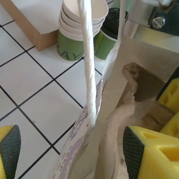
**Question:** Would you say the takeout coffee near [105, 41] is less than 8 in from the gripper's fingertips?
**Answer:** no

